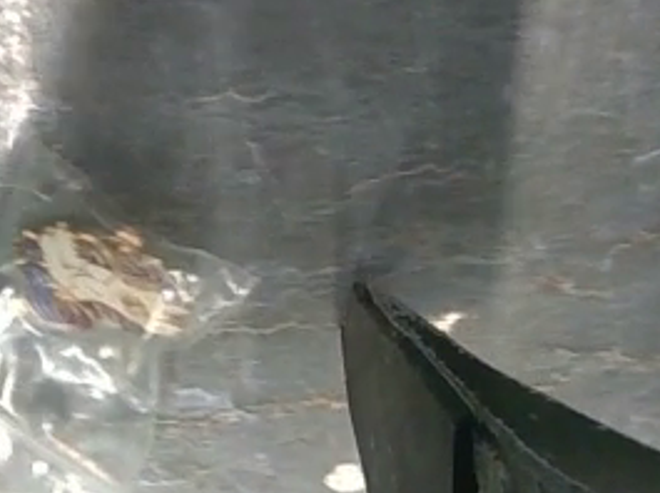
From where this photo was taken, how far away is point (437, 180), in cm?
I'd say 14.6 cm.
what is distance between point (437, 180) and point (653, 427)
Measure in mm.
I get 56 mm.
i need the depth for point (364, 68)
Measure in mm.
Its depth is about 138 mm.
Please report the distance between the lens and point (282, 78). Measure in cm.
I'd estimate 13.8 cm.
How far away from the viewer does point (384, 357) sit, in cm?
It's about 13.1 cm away.
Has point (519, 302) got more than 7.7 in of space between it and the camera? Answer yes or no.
No
